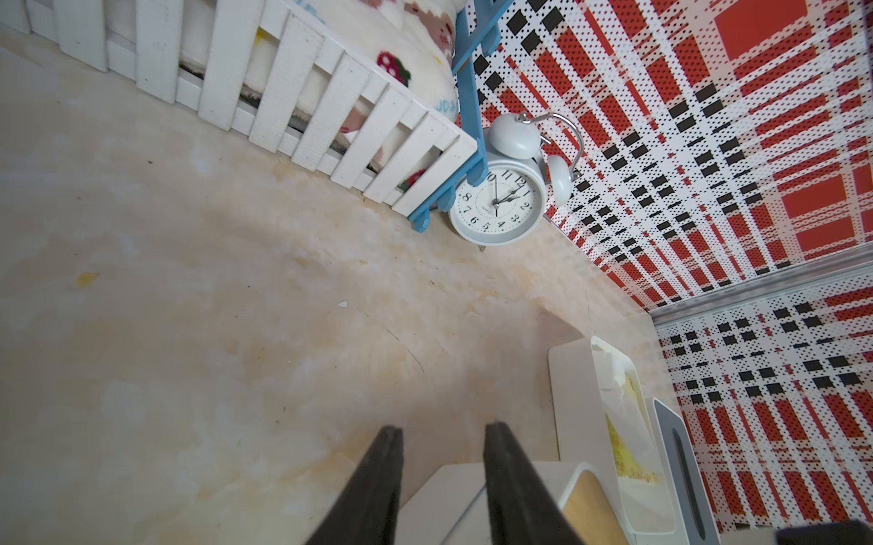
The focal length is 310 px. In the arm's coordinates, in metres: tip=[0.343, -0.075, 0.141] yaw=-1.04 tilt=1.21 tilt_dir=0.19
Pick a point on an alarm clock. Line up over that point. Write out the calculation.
Alarm clock: pixel (495, 212)
Going straight down, the gripper lands at: (291, 467)
Error right in the image ≈ 0.129 m
Error up in the image ≈ 0.221 m
Image right, in the arm's axes = (cos(yaw), sin(yaw)) = (cos(-1.04), sin(-1.04)) = (0.506, -0.862)
Image up, in the arm's axes = (-sin(yaw), cos(yaw)) = (0.862, 0.506)
Move = error right × image right + error up × image up = 0.129 × (0.506, -0.862) + 0.221 × (0.862, 0.506) = (0.256, 0.001) m
Target = tip + move = (0.343, -0.075) + (0.256, 0.001) = (0.599, -0.074) m
Length of the move = √(0.256² + 0.001²) = 0.256 m
Already lined up (within 0.02 m)? 0.256 ≥ 0.02, so no
